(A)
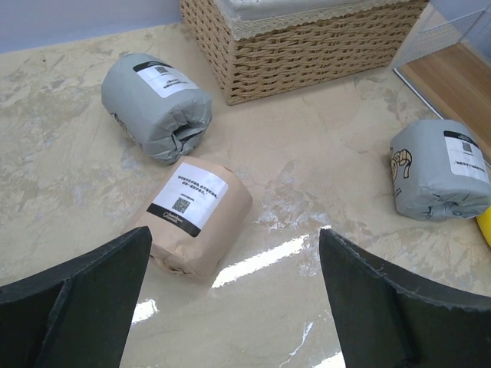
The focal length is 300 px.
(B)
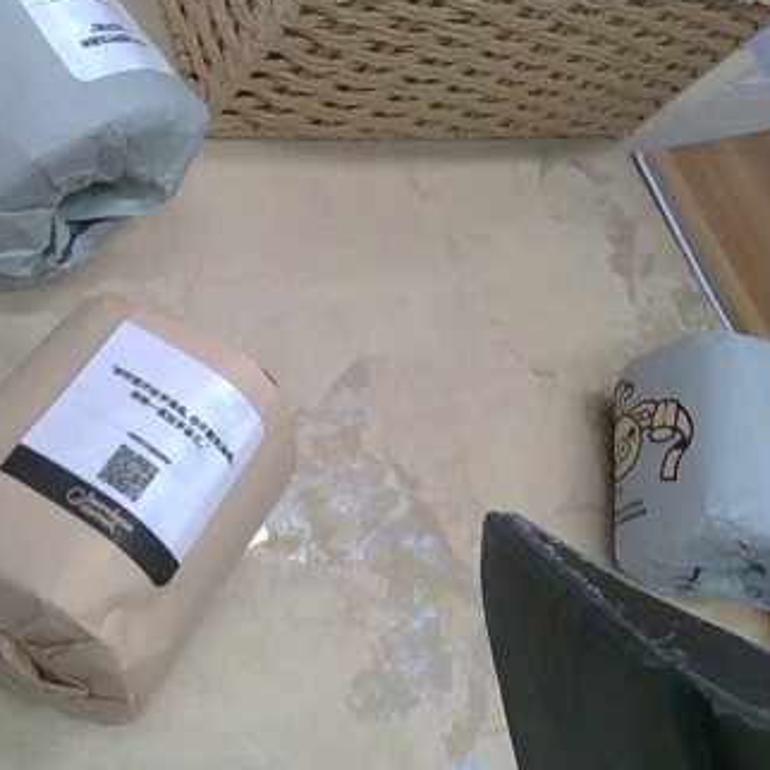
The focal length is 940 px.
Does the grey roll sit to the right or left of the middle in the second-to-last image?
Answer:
Left.
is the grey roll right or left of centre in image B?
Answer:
Left.
